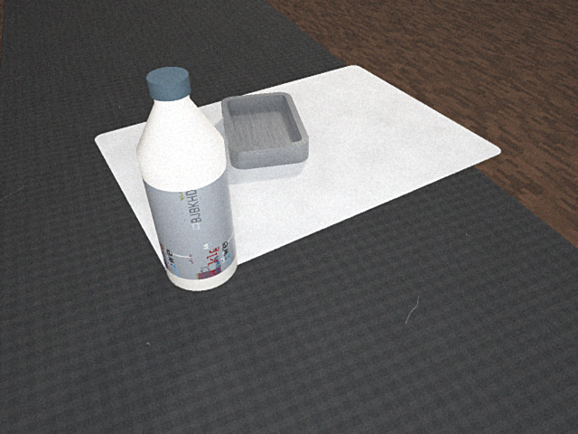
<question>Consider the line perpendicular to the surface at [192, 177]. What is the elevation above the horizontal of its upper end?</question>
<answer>Roughly 0°</answer>
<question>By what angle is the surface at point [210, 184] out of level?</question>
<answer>Roughly 89°</answer>
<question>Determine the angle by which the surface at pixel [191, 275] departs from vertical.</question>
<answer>Roughly 0°</answer>
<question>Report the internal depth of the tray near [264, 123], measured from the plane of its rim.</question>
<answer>Roughly 17 millimeters</answer>
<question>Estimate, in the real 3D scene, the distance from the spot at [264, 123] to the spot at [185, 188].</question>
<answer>Roughly 313 millimeters</answer>
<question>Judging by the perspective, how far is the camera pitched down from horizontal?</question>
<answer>Roughly 41°</answer>
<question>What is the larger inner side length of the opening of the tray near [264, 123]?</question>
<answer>Roughly 128 millimeters</answer>
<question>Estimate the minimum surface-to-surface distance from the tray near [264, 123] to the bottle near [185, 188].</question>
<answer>Roughly 126 millimeters</answer>
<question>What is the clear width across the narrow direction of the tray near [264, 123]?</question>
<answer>Roughly 83 millimeters</answer>
